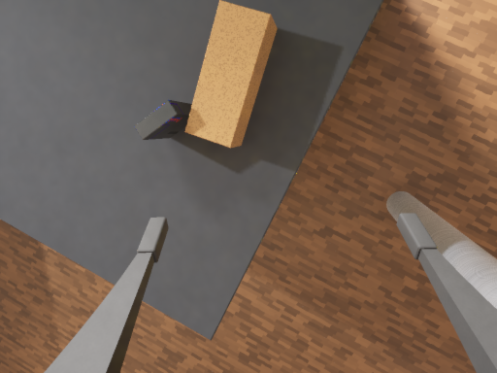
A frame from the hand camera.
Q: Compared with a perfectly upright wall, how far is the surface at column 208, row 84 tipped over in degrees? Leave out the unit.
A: 90
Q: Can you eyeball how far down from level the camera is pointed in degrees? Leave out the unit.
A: 74
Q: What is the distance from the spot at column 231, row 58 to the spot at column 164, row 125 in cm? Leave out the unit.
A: 11.3
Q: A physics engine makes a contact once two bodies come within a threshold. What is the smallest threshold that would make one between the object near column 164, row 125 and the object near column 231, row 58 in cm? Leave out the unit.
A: 0.6
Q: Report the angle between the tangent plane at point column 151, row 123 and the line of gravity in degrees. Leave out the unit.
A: 89
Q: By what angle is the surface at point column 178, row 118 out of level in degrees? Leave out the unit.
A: 89
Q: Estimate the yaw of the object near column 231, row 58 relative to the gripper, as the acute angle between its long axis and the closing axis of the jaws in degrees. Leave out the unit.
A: 71
